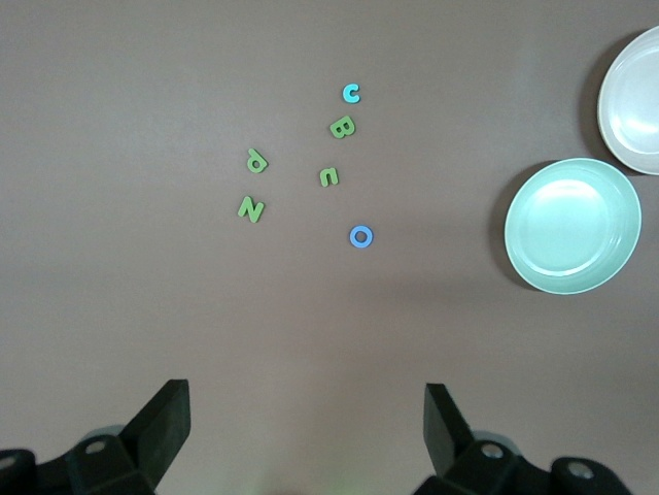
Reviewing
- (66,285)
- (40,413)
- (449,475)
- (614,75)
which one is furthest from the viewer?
(40,413)

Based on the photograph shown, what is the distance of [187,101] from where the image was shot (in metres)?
0.56

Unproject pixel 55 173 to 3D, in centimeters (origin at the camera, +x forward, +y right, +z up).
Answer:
(57.5, -40.4, 11.3)

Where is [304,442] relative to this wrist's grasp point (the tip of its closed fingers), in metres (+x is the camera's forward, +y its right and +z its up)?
(0.498, -0.037, -0.256)

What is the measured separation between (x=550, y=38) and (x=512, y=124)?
0.12 metres

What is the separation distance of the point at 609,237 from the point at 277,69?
0.54m

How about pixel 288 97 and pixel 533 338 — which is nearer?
pixel 288 97

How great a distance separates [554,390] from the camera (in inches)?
25.49

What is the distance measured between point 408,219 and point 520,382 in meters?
0.33

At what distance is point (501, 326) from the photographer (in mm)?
626

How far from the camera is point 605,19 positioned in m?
0.54

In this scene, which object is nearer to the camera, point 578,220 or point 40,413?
point 578,220

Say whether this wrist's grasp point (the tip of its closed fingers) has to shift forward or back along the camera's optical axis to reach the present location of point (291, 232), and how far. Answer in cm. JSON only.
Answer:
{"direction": "forward", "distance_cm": 43.0}

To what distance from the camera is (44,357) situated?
62.9 cm

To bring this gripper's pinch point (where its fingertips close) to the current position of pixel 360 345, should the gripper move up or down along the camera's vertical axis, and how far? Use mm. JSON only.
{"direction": "down", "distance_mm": 86}

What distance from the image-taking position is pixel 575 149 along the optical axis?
1.886 ft

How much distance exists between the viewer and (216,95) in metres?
0.56

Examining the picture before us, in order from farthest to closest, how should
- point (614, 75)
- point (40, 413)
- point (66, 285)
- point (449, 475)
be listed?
point (40, 413) > point (66, 285) > point (614, 75) > point (449, 475)

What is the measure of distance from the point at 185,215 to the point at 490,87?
1.556ft

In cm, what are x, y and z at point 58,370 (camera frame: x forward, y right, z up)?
(63.4, -44.0, -19.0)

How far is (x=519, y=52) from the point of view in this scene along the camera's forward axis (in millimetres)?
549

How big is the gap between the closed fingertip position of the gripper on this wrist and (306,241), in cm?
44.1

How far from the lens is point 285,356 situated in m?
0.63

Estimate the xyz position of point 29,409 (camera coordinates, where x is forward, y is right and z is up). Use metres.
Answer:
(0.646, -0.495, -0.258)

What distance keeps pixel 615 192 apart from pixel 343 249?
40.3 cm

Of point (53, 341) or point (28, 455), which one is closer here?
point (28, 455)

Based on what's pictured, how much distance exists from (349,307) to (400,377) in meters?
0.14
